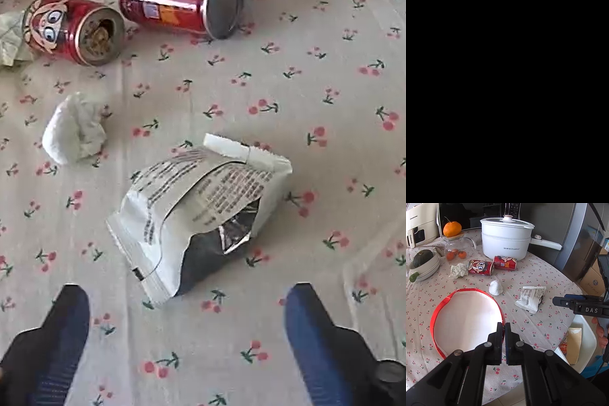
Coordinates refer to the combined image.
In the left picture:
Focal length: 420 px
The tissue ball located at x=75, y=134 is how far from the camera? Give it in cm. approximately 26.1 cm
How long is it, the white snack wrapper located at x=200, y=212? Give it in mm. approximately 100 mm
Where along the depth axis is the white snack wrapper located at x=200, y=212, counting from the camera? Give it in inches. approximately 7.7 in
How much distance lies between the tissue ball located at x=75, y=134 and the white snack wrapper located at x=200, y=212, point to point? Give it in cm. approximately 11.2 cm
